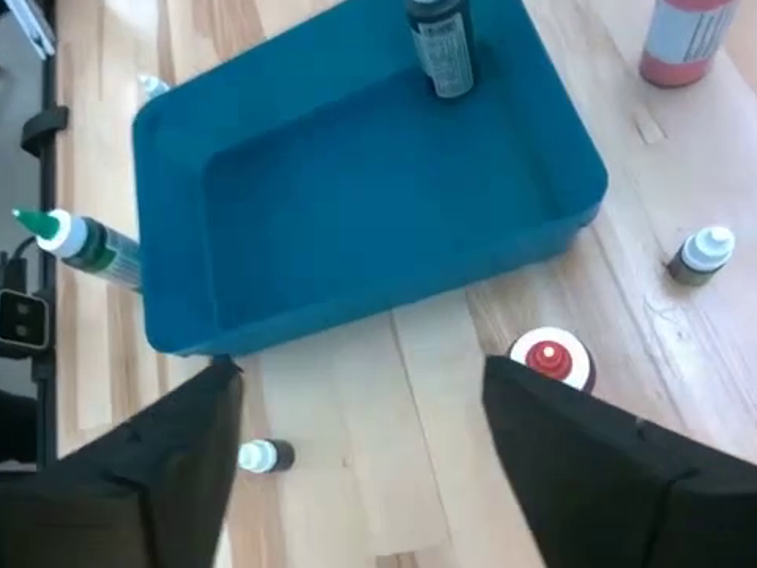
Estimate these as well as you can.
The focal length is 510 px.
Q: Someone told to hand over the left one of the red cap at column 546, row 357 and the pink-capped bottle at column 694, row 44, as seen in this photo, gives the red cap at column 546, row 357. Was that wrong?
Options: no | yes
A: no
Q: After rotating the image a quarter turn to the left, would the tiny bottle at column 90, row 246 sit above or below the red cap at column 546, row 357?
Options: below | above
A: below
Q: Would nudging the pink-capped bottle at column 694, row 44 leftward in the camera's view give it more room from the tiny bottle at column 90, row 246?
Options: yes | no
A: no
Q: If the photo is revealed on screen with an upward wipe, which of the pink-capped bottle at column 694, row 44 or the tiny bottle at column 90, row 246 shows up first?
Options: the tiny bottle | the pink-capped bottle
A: the tiny bottle
